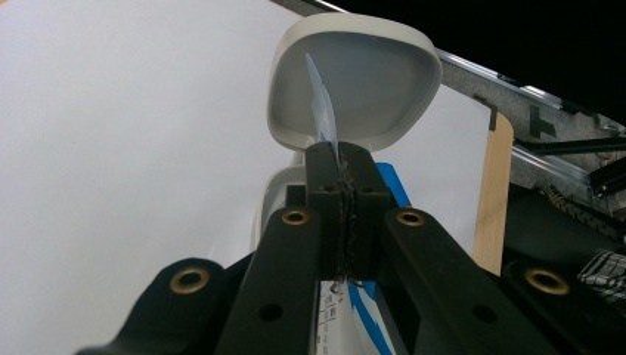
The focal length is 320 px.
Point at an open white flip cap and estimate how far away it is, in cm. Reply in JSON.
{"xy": [355, 82], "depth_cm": 14.6}
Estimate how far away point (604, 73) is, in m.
1.21
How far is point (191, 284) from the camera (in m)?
0.06
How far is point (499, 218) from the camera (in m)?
0.34
